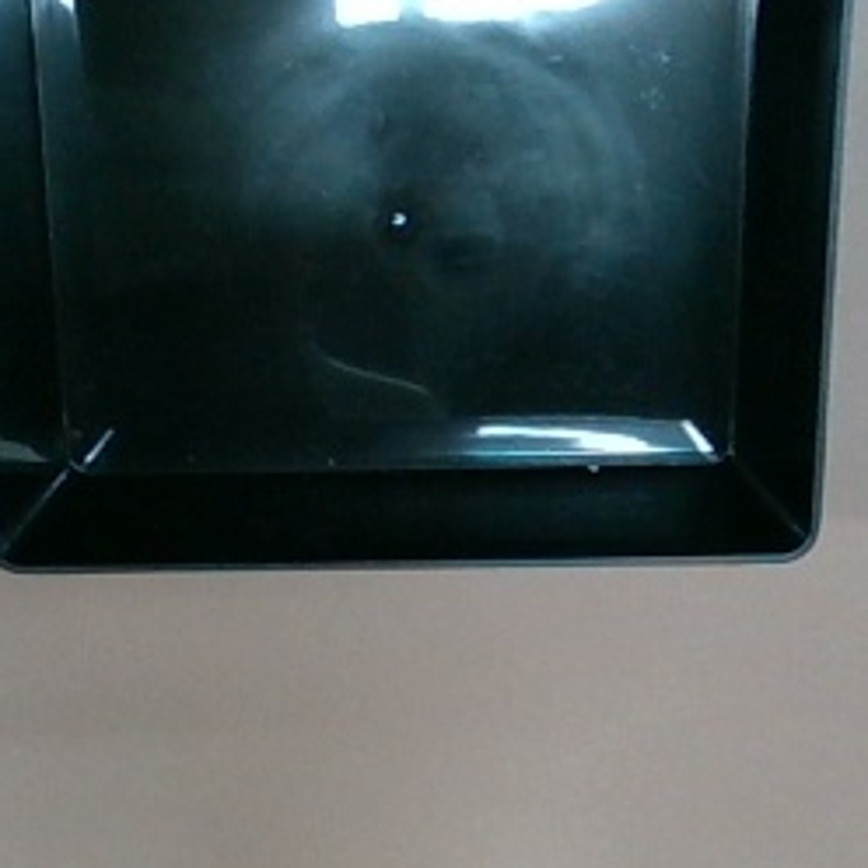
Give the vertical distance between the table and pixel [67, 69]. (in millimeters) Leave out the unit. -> 0
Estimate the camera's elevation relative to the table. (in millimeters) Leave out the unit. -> 592
